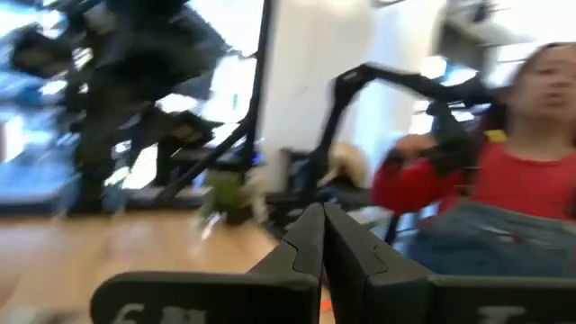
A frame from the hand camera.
I want to know how far point column 466, row 58 is from the camera. I need it in cm. Answer in JSON.
Answer: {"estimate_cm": 345.5}
I want to know how far point column 186, row 79 is from the camera. I need it in cm. Answer in JSON.
Answer: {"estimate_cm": 29.8}
I want to know how far point column 368, row 113 is from the camera. I need it in cm. Answer in JSON.
Answer: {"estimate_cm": 345.1}
